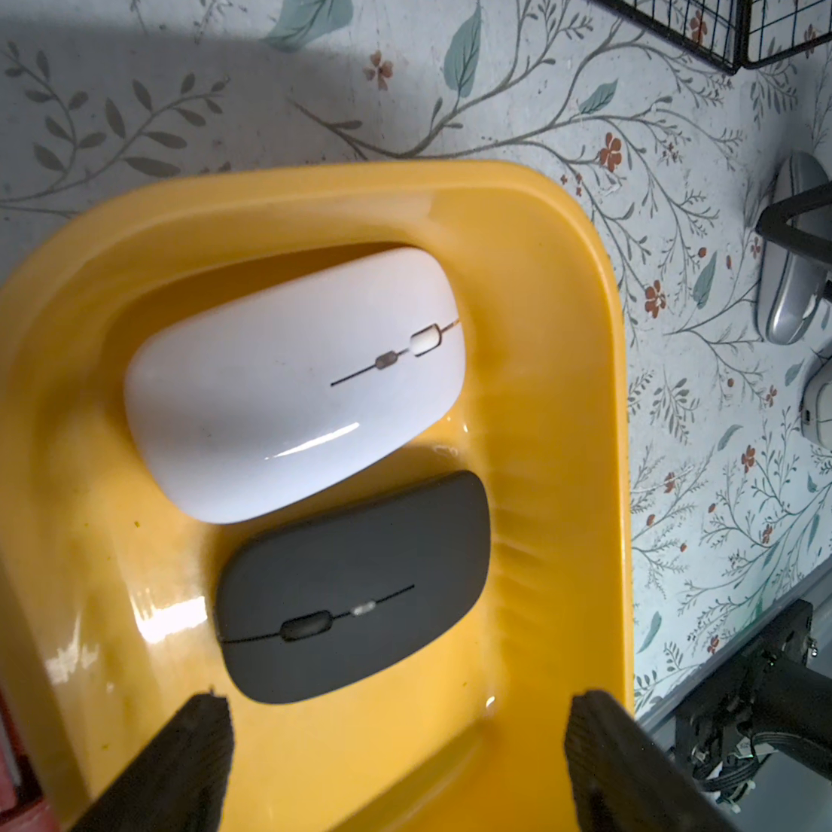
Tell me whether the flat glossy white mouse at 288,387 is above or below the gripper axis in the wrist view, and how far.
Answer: 36 millimeters up
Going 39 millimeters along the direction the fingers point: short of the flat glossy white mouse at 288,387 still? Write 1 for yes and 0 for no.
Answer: 1
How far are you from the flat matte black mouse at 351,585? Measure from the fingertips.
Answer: 63 millimeters
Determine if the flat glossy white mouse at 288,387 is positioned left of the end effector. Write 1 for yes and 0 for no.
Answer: 1
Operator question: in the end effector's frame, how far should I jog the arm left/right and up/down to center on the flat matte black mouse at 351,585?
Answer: 12 millimeters left / 23 millimeters down
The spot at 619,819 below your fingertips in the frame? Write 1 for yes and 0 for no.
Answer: 1
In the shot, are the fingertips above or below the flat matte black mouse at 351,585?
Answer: below
